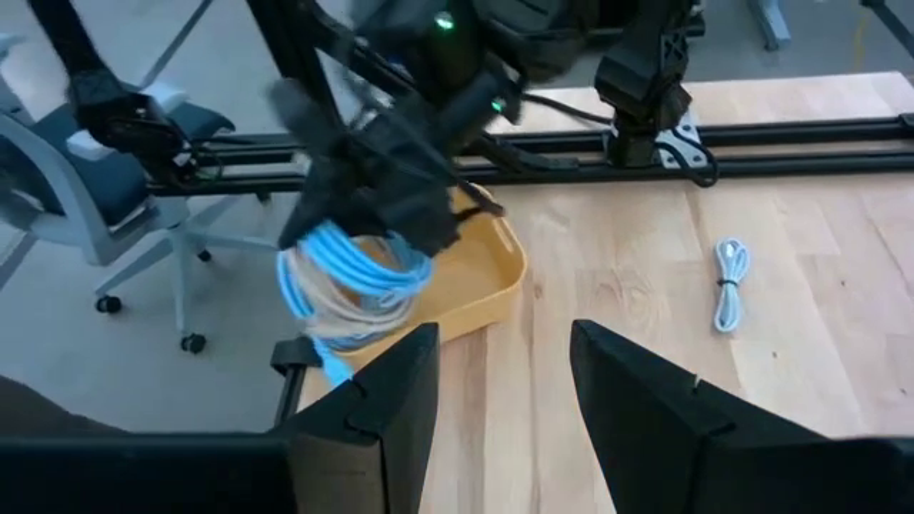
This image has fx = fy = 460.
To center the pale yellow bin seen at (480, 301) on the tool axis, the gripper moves 0.3in to the right and 5.1in down.
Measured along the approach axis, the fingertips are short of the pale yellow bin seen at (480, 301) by 11.3in.
